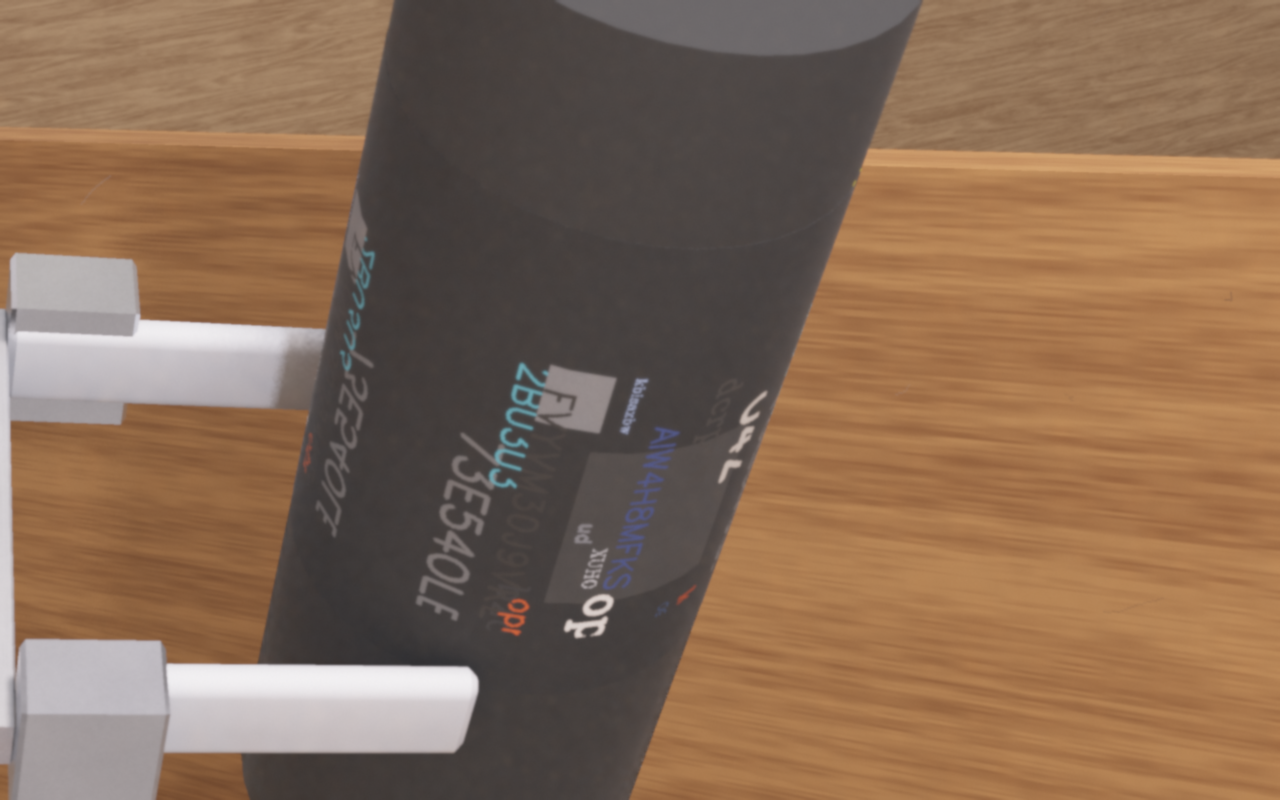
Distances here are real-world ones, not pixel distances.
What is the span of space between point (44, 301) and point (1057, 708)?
35.4 cm

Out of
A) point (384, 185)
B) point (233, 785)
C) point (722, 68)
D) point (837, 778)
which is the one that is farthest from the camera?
point (233, 785)

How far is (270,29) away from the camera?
256.6 cm

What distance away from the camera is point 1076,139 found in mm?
3012

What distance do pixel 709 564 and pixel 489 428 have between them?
0.072m

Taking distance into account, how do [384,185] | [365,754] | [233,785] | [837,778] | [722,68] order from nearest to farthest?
[722,68]
[384,185]
[365,754]
[837,778]
[233,785]

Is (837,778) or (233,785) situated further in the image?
(233,785)

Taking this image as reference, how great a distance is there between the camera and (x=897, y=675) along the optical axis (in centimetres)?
79.3

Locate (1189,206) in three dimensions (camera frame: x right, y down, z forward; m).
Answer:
(0.146, -0.052, 0.688)

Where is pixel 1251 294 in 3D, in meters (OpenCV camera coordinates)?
(0.162, -0.028, 0.685)

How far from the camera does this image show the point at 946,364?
2.453 ft

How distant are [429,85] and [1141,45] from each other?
2689mm

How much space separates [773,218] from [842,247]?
12.74 inches

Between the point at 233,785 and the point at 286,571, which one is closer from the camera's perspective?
the point at 286,571

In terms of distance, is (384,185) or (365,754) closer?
(384,185)

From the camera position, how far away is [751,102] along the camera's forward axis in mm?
413

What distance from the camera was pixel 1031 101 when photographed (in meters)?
2.974

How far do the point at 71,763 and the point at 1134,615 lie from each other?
364mm

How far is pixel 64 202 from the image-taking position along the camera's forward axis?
950 mm

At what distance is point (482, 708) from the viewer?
19.99 inches

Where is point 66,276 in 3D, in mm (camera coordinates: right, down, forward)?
(-120, -26, 540)

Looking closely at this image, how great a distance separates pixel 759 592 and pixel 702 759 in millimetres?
70

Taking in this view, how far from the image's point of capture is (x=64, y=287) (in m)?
0.537
